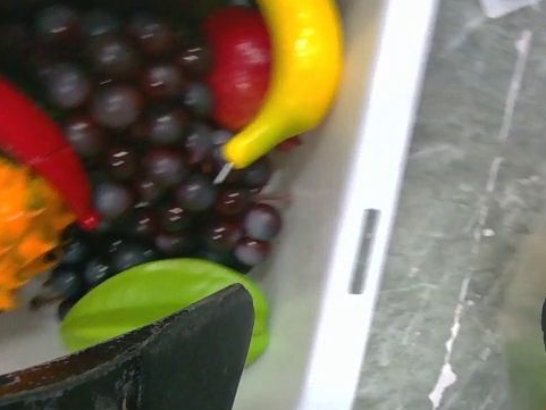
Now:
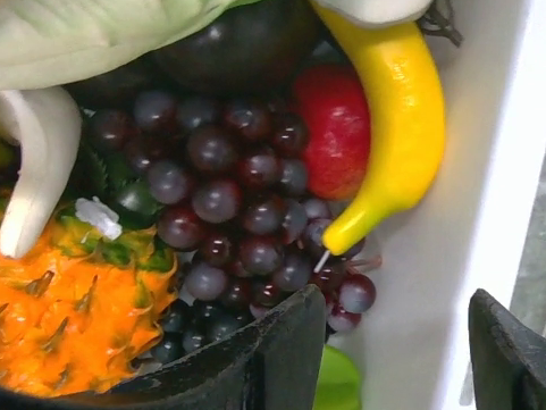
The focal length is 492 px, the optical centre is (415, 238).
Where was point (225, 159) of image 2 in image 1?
[125, 64]
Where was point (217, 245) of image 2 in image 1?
[118, 158]
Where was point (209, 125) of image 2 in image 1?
[110, 33]
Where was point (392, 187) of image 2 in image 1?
[291, 104]
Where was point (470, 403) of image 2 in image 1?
[364, 291]
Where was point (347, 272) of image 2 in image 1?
[255, 201]
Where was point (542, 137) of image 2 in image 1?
[421, 46]
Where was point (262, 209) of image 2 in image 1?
[164, 119]
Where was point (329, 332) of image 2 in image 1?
[239, 269]
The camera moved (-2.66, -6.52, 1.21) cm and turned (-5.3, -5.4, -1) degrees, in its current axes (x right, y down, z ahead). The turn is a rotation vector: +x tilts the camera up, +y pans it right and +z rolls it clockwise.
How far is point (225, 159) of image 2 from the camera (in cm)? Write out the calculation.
In image 1: (125, 64)
Lens distortion: small
Corrected for the turn = (125, 64) rotated by (5.3, 5.4, 1) degrees = (178, 16)
Shift in y = 16 - 159 = -143 px
Pixels from centre = 16 - 238 = -222 px
Depth = (focal length * move down - pixels from centre * move ahead) / shift = (492 * (-6.52) - (-222) * 1.21) / (-143) = (-3207.84 - (-268.62)) / (-143) = -2939.22 / (-143) = 20.6 cm
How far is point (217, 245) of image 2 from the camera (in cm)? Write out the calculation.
In image 1: (118, 158)
Lens distortion: small
Corrected for the turn = (118, 158) rotated by (5.3, 5.4, 1) degrees = (175, 111)
Shift in y = 111 - 245 = -134 px
Pixels from centre = 111 - 238 = -127 px
Depth = (focal length * move down - pixels from centre * move ahead) / shift = (492 * (-6.52) - (-127) * 1.21) / (-134) = (-3207.84 - (-153.67)) / (-134) = -3054.17 / (-134) = 22.8 cm
